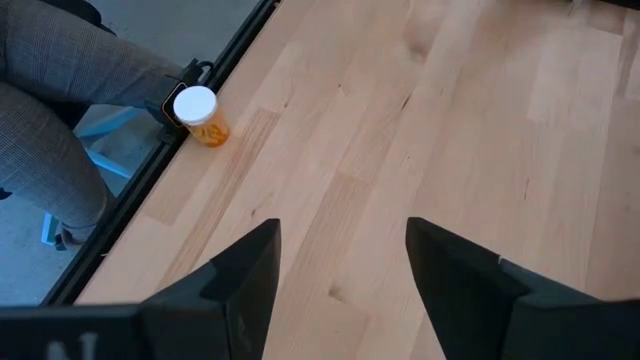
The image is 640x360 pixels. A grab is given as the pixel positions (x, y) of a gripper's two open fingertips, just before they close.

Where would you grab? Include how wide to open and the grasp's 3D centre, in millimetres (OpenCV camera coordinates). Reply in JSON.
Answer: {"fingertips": [[178, 134], [230, 104]], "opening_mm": 68, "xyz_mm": [-132, -65, 372]}

